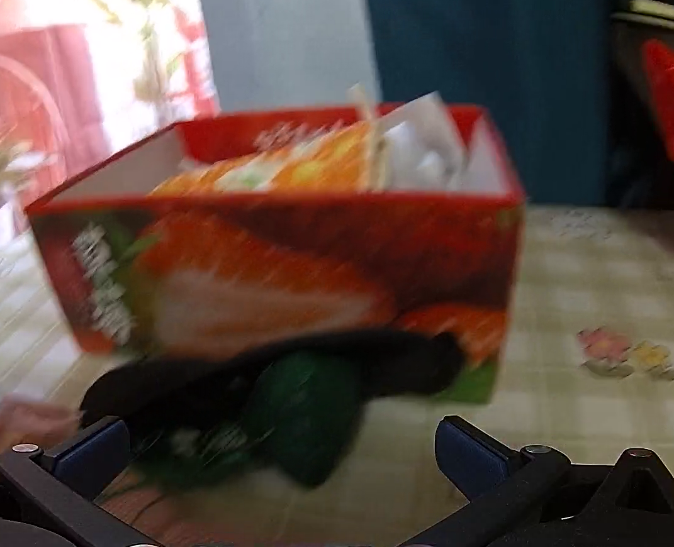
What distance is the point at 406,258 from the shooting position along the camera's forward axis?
0.735 feet

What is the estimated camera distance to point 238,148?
45.1 centimetres

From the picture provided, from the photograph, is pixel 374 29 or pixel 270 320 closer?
pixel 270 320

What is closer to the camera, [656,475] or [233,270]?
[656,475]

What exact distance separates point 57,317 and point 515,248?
386 millimetres

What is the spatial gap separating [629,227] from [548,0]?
10.37 inches

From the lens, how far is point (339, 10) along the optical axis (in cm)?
184.7

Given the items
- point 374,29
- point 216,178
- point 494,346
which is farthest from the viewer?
point 374,29

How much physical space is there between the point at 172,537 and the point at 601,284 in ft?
1.24

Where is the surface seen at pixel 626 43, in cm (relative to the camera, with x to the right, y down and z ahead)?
(37.6, -29.7, 46.2)

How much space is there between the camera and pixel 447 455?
0.12 metres

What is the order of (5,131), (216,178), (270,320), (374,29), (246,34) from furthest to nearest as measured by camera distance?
(246,34)
(5,131)
(374,29)
(216,178)
(270,320)

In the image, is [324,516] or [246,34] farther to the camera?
[246,34]

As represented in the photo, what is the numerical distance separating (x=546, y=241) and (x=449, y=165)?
0.476 ft

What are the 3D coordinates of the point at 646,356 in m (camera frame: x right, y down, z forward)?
(0.226, 0.054, 0.282)

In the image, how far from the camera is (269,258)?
0.24 m

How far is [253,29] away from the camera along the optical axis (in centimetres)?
187.6

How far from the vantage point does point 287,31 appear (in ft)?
6.19

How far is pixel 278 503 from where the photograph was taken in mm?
216

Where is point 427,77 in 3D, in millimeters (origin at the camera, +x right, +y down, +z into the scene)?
(109, -229, 509)

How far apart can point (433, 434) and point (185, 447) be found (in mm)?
137

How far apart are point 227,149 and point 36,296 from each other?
0.25 meters

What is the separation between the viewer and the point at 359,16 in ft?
6.10
